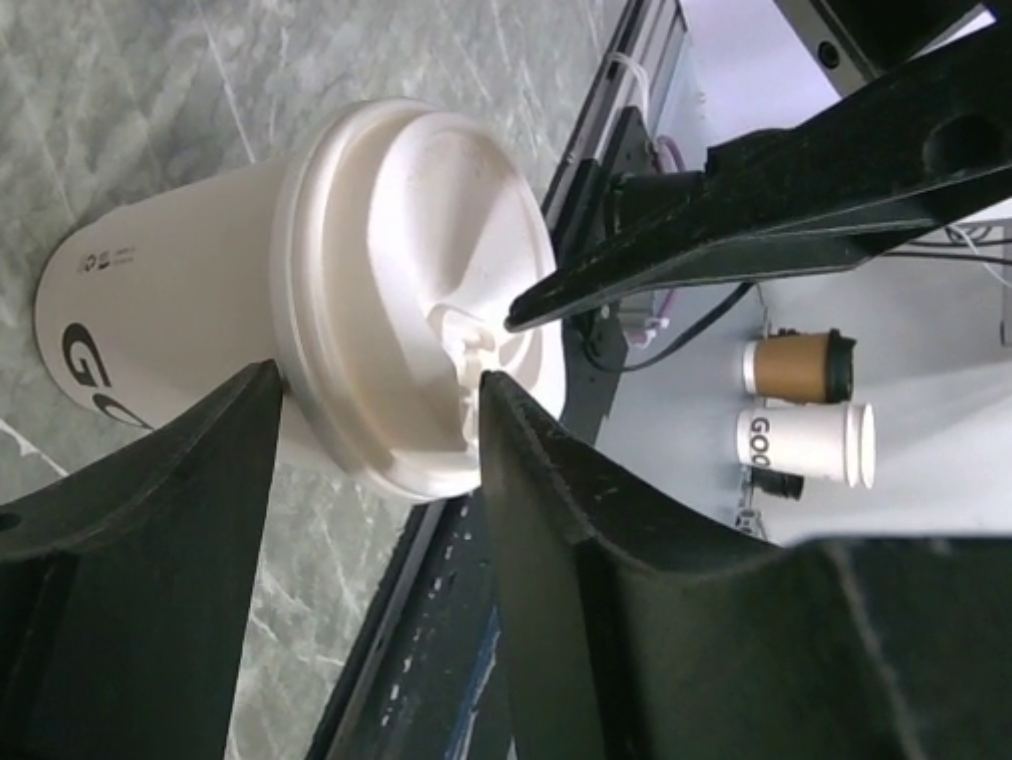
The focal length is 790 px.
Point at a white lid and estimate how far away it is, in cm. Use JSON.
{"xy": [407, 231], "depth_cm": 15.4}
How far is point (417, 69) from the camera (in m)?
0.377
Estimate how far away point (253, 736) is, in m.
0.278
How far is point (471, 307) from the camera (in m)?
0.168
